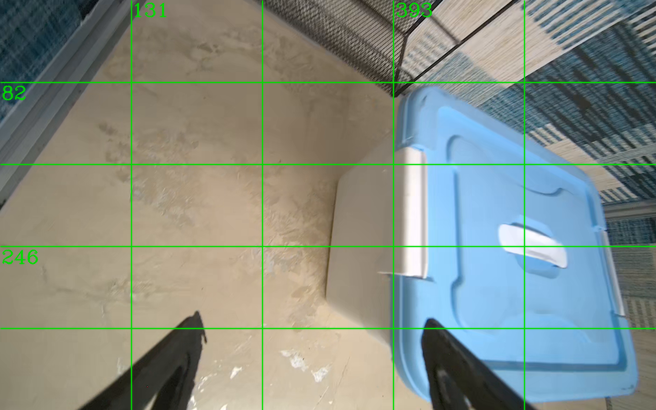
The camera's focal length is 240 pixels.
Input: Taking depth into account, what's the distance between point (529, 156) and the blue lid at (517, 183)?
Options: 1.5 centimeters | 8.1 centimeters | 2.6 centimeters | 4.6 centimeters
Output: 4.6 centimeters
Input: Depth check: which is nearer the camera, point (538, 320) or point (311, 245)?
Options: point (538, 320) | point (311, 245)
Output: point (538, 320)
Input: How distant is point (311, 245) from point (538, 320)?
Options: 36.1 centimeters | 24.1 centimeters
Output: 24.1 centimeters
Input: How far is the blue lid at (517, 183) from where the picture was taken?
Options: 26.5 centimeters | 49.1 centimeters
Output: 26.5 centimeters
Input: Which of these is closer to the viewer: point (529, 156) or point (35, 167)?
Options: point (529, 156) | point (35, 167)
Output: point (35, 167)
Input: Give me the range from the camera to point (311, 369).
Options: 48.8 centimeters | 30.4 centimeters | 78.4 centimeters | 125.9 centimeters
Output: 30.4 centimeters
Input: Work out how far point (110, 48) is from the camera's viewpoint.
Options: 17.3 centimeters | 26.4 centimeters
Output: 26.4 centimeters
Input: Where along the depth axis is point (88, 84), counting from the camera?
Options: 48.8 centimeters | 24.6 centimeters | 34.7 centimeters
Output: 24.6 centimeters
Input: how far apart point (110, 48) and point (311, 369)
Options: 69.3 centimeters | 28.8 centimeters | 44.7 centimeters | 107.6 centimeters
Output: 44.7 centimeters
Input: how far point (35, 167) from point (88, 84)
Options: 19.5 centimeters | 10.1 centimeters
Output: 10.1 centimeters
